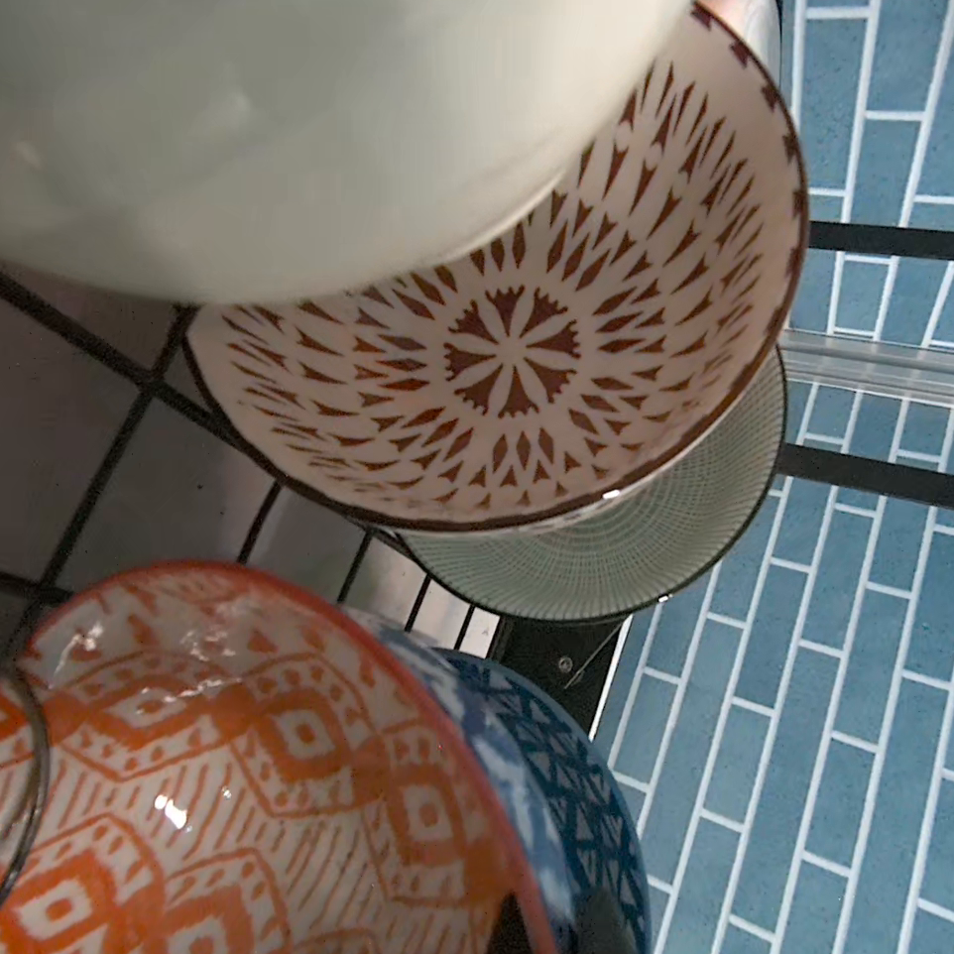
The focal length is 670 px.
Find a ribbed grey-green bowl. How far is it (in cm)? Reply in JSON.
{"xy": [601, 566], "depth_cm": 18.0}
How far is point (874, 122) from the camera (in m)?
0.442
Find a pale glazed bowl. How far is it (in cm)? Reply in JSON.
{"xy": [468, 397], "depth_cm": 15.9}
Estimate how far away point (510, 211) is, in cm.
7.2
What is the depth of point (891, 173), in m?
0.471
